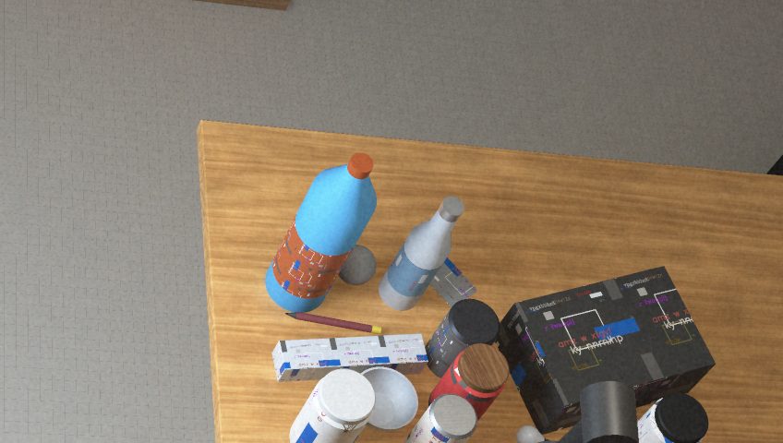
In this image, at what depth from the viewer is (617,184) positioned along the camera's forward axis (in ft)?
9.70

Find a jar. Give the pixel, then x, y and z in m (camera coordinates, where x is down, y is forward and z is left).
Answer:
(674,421), at (0.266, 2.577, -0.377)

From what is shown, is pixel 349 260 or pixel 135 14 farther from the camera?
pixel 135 14

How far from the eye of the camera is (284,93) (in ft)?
13.20

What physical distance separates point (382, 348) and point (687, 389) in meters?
0.47

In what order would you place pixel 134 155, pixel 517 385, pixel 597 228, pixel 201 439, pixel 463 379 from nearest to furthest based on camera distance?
pixel 463 379 < pixel 517 385 < pixel 597 228 < pixel 201 439 < pixel 134 155

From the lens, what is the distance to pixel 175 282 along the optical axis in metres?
3.70

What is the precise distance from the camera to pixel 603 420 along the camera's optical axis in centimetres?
218.7

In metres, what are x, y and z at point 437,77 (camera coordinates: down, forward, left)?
(-0.310, 4.177, -0.099)

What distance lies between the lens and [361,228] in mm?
2497

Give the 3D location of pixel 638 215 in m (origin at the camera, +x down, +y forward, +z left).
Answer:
(-0.009, 2.936, -0.375)

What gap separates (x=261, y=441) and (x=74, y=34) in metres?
1.62

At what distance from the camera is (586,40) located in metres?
4.37

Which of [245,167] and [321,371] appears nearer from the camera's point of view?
[321,371]

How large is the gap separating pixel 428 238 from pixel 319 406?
0.946 ft

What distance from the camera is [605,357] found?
8.730ft

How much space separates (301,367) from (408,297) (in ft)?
0.67

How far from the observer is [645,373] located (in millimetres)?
2668
